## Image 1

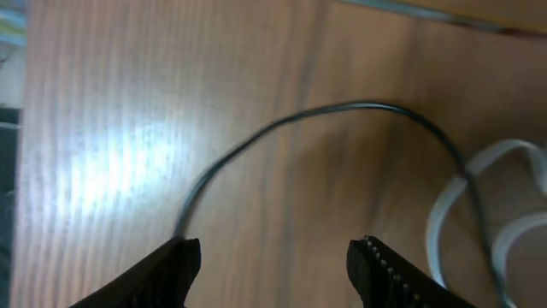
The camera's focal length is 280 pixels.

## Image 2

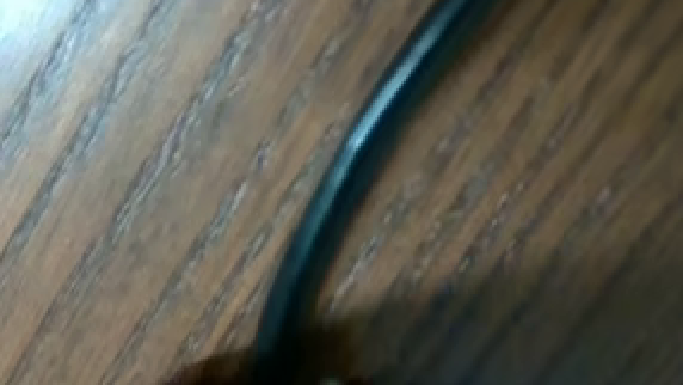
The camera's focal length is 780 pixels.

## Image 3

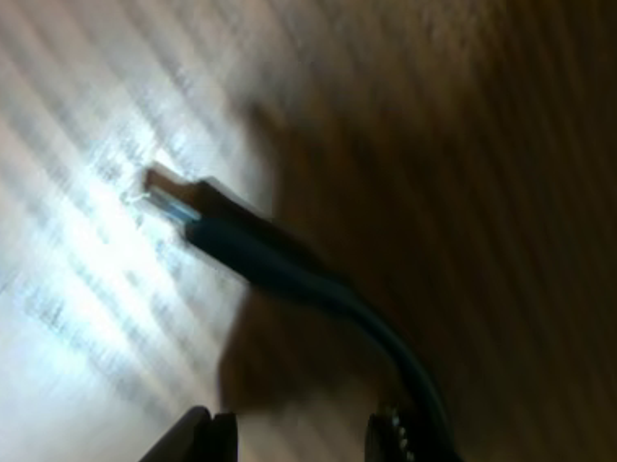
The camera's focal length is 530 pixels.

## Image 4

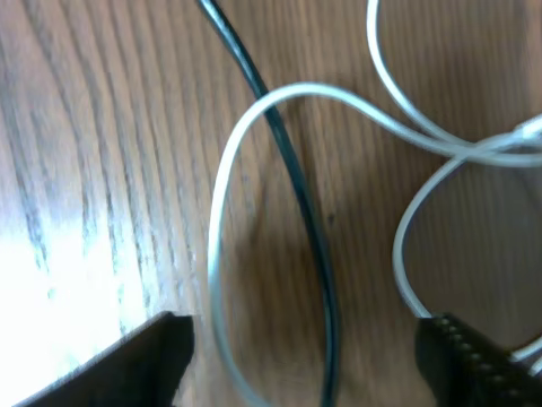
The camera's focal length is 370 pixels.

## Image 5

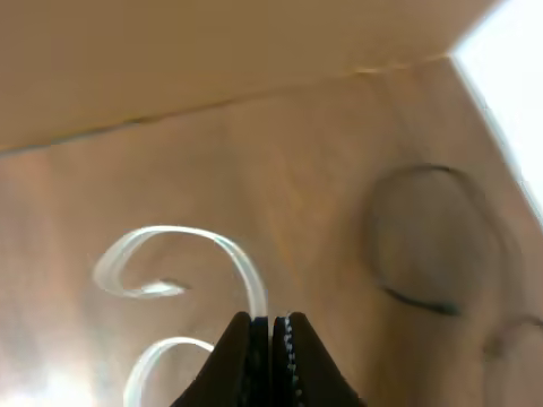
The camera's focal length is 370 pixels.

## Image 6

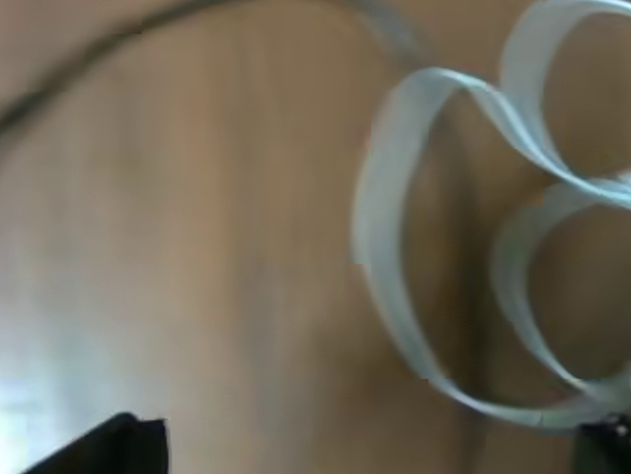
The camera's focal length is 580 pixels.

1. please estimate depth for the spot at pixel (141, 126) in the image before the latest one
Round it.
41 cm
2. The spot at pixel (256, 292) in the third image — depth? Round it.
9 cm
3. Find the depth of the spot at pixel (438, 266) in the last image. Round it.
24 cm
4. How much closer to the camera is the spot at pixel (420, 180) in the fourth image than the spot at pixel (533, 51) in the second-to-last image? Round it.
29 cm
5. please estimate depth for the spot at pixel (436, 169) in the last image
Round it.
25 cm
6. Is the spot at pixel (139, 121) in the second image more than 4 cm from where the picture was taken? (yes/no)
yes
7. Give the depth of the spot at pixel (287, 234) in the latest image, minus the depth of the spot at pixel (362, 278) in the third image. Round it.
14 cm
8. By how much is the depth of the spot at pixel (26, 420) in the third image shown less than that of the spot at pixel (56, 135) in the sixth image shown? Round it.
12 cm
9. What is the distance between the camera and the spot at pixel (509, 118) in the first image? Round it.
21 cm
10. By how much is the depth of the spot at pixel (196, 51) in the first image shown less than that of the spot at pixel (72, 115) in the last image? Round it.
3 cm
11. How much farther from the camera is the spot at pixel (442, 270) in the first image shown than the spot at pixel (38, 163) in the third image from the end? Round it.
10 cm
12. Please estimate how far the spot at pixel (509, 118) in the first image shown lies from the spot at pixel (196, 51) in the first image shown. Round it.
24 cm
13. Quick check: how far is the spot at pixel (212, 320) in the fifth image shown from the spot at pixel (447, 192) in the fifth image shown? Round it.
33 cm
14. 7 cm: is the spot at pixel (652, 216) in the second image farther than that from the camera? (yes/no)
yes
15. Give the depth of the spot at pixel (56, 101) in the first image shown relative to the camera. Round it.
19 cm
